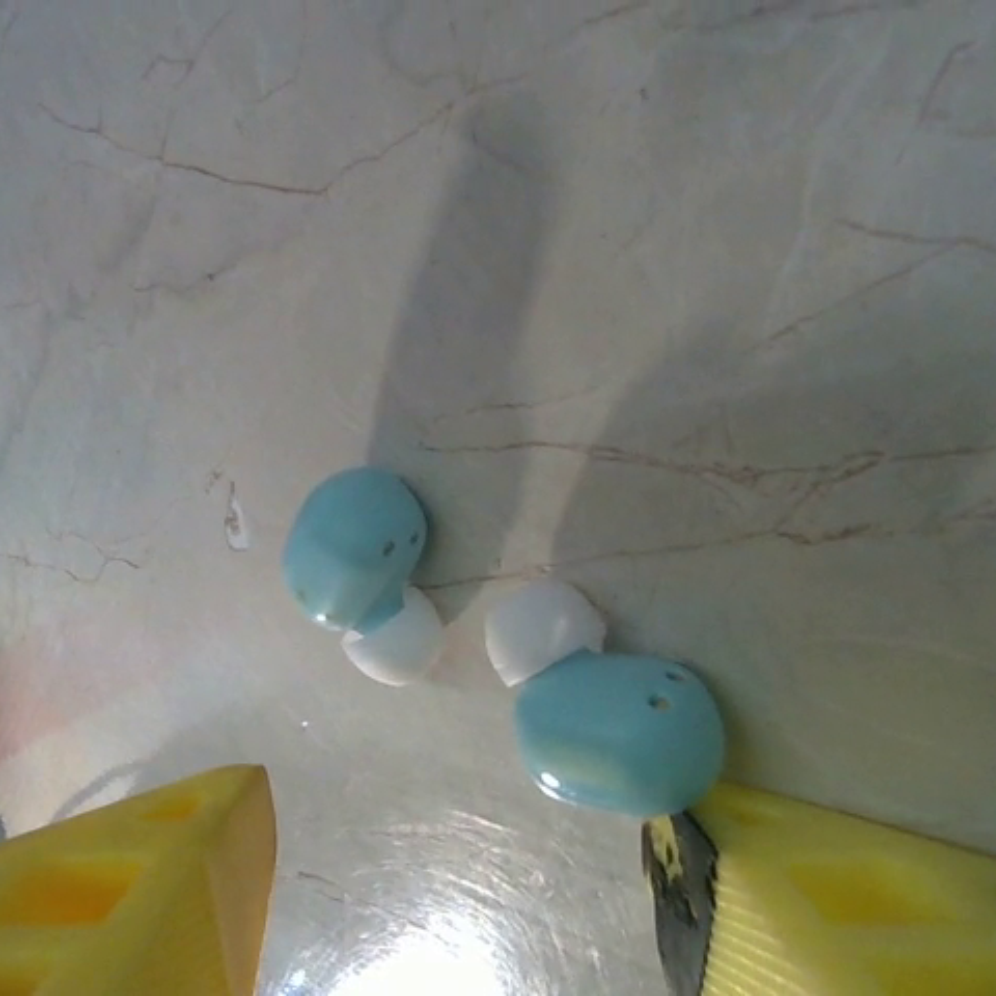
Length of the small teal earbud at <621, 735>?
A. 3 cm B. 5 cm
A
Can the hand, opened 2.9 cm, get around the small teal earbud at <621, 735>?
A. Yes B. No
A
